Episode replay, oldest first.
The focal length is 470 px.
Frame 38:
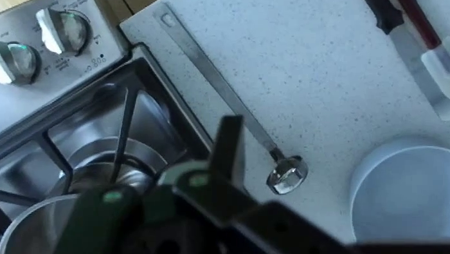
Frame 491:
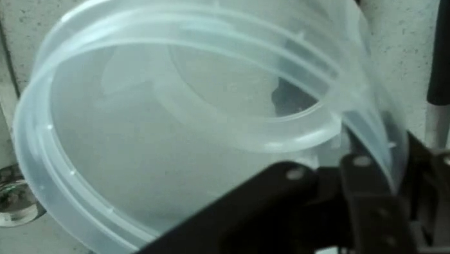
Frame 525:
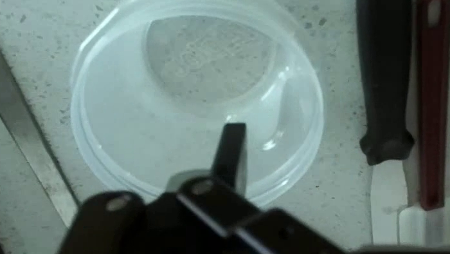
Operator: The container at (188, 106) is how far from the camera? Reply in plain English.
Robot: Close to 29.0 centimeters.
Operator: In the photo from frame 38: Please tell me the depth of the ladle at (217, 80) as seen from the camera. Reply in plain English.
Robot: Somewhere near 59.7 centimeters.
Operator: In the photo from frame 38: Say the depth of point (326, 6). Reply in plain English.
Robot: It's about 55.9 centimeters away.
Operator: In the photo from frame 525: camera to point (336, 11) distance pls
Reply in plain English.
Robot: 25.0 centimeters.
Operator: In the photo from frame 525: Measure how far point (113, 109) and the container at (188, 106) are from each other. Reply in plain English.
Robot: It comes to 4.4 centimeters.
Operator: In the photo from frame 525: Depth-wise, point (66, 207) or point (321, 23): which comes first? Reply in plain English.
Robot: Point (321, 23) is nearer.
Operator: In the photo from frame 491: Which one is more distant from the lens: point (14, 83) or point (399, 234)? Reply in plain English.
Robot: Point (14, 83) is more distant.
